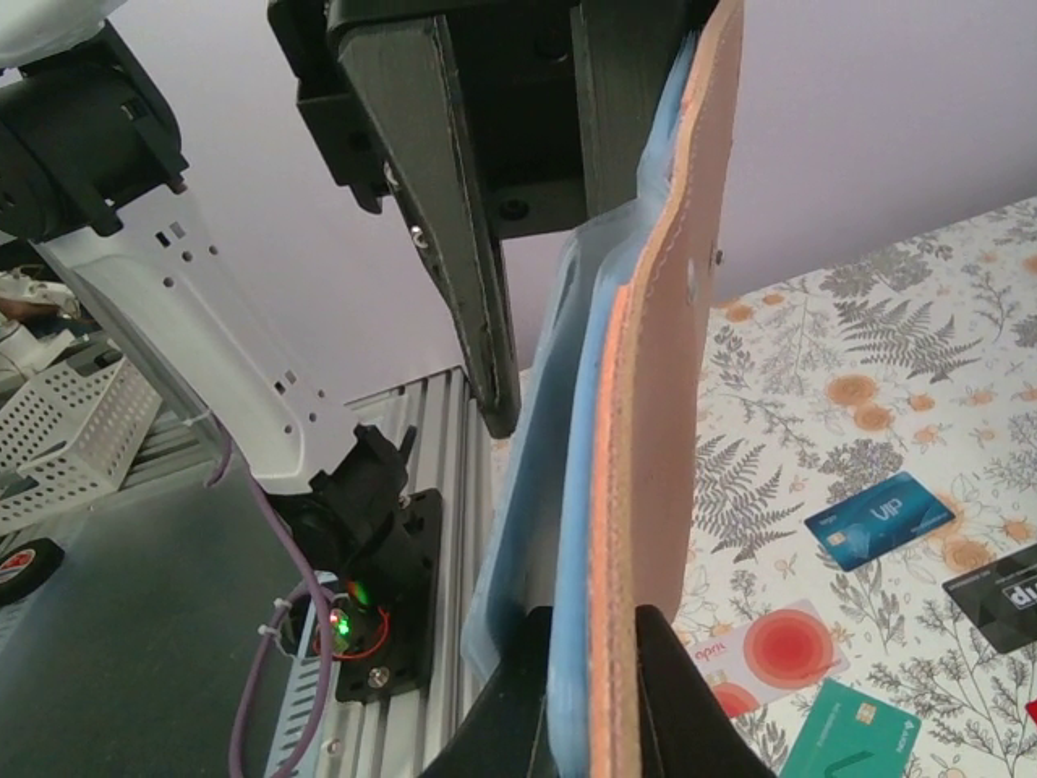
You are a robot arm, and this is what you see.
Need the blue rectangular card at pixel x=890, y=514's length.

8.5cm

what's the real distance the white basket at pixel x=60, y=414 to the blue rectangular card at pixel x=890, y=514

114.6cm

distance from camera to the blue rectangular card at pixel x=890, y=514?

48.0cm

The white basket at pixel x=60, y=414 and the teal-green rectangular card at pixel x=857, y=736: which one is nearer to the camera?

The teal-green rectangular card

